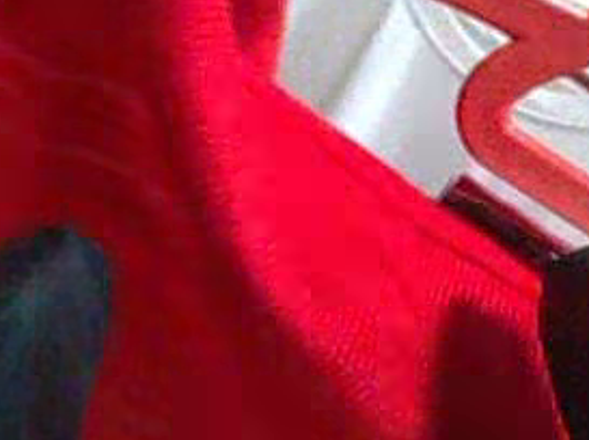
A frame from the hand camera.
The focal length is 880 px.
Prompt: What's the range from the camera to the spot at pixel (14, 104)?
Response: Approx. 106 mm.

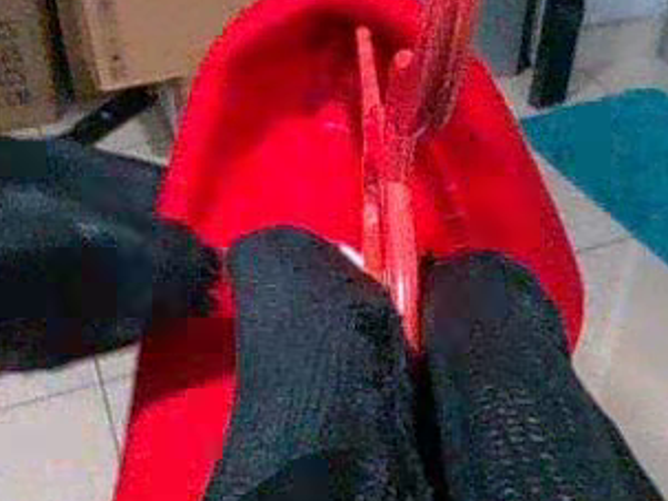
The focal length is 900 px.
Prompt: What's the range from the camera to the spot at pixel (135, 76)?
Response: Approx. 1223 mm.

